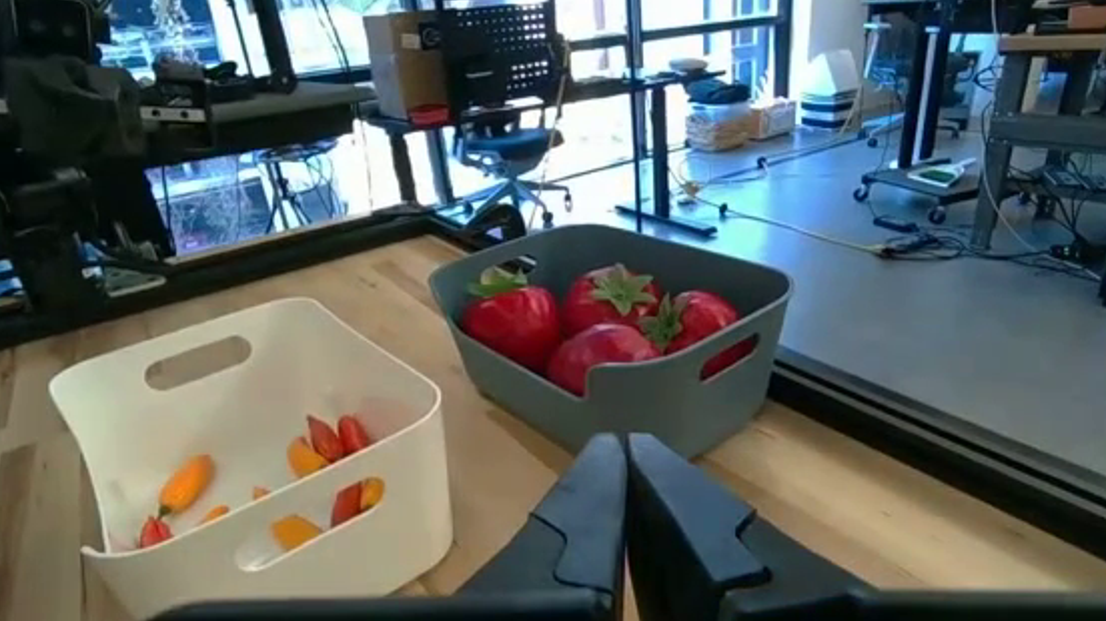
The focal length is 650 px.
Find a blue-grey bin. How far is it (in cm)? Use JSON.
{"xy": [650, 397], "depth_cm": 30.2}
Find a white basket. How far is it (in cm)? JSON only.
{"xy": [315, 371], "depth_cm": 40.5}
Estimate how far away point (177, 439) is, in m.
0.38
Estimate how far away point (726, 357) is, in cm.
33.0
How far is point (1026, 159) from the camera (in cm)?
314.4
